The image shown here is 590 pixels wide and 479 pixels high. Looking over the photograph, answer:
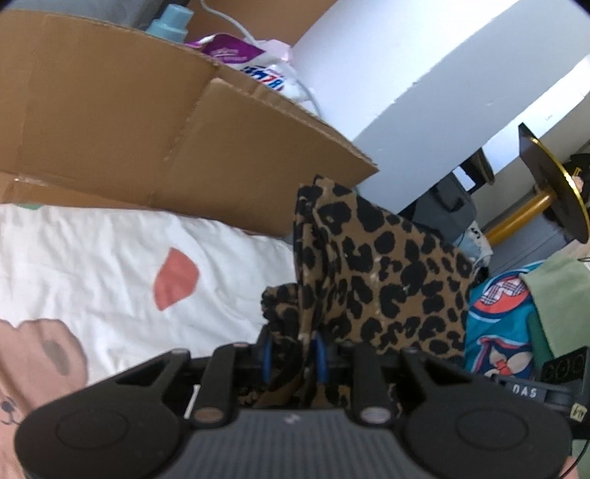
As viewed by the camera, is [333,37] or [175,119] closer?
[175,119]

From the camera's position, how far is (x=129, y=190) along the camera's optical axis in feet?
0.906

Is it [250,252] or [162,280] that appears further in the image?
[250,252]

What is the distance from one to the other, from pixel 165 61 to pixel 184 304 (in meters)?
0.234

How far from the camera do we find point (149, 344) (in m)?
0.226

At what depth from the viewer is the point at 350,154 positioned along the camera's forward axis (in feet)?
0.977

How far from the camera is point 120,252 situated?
260 mm

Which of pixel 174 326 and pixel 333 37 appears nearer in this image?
pixel 174 326

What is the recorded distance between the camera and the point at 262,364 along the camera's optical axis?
0.306 feet

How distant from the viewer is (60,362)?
158mm

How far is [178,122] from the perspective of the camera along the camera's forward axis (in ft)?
0.739

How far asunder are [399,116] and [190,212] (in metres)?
0.290

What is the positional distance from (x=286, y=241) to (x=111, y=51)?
36.1 cm

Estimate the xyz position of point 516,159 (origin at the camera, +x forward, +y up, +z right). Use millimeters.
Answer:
(1249, 503, 1298)

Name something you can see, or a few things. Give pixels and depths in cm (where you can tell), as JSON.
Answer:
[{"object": "teal patterned bag", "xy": [499, 328], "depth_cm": 41.1}, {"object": "round table", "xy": [556, 186]}, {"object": "white bedsheet", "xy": [103, 255], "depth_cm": 24.5}, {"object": "open cardboard box", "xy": [141, 121], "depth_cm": 21.6}, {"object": "leopard-print garment", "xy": [383, 270]}]

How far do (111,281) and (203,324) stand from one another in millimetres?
105

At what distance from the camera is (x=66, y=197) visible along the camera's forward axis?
24.9 cm

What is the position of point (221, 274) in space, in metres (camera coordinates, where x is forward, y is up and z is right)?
(0.321, -0.040, -0.085)
